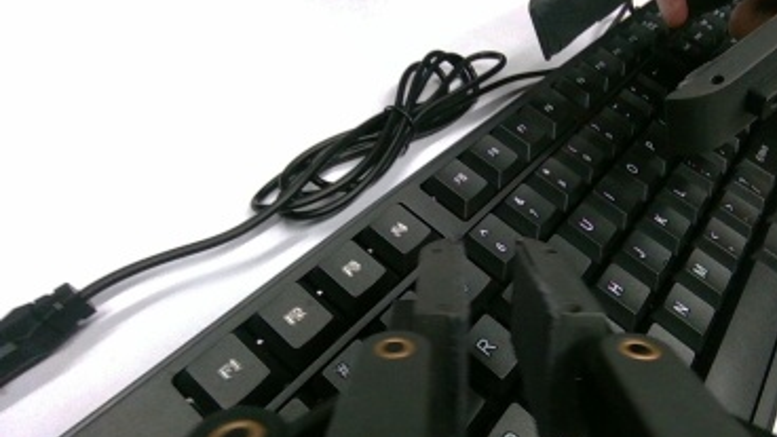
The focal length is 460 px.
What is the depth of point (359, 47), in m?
0.219
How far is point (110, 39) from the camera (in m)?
0.190
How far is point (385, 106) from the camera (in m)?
0.196
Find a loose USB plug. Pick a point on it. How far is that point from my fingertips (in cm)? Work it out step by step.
Where the fingertips would meet: at (486, 277), depth: about 11.4 cm
Loose USB plug: at (41, 315), depth: about 11.1 cm
Ahead = object depth - fingertip depth = 11.1 - 11.4 = -0.3 cm
Right of the fingertips: about -10.9 cm
Down from the fingertips: about 0.9 cm
Straight-line distance = sqrt(ahead^2 + right^2 + down^2) = sqrt((-0.3)^2 + (-10.9)^2 + 0.9^2) = 10.9 cm
